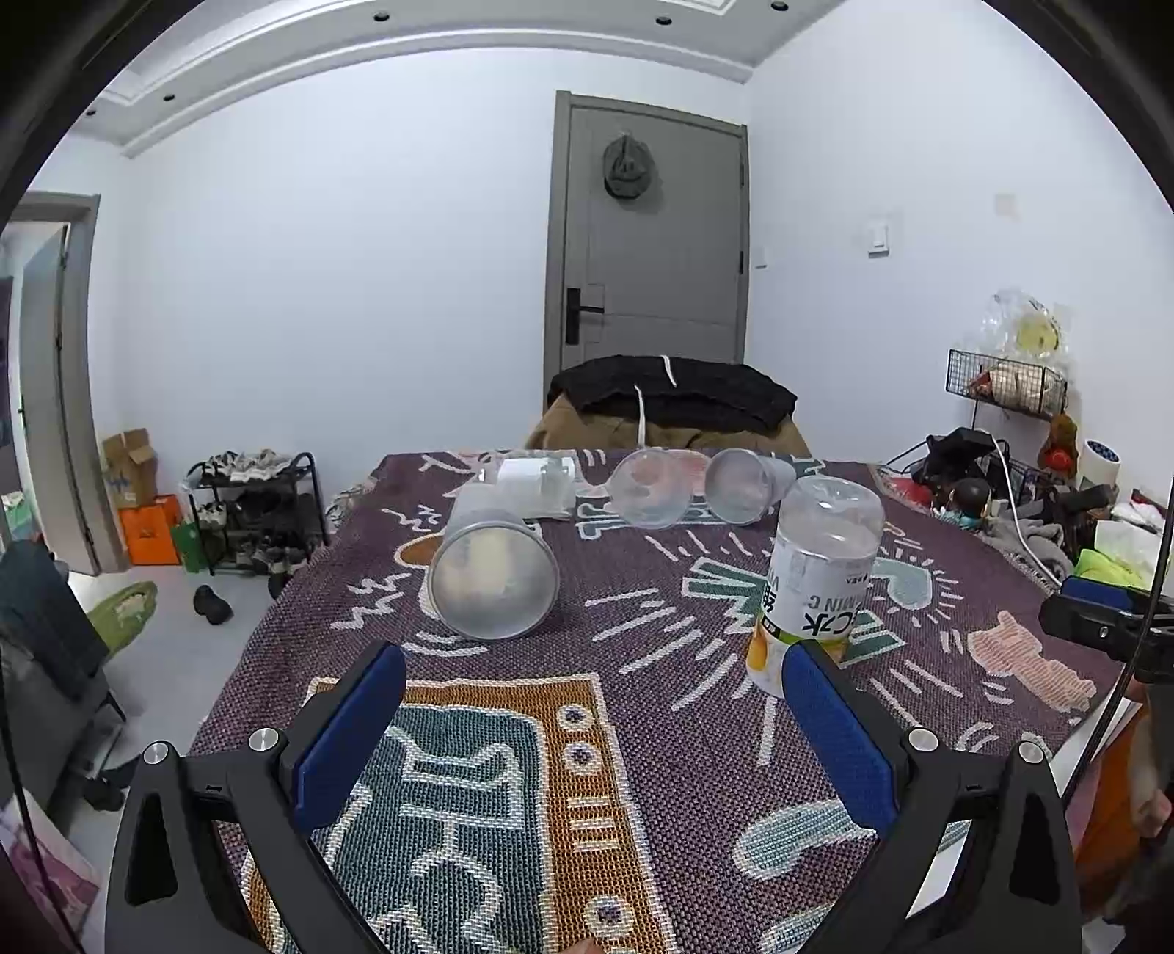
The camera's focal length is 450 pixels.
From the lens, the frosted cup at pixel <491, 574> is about 29.2 cm away.
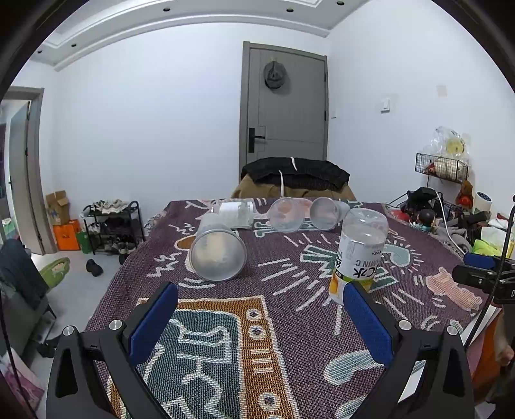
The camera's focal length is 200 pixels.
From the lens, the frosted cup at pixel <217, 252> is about 29.4 cm away.
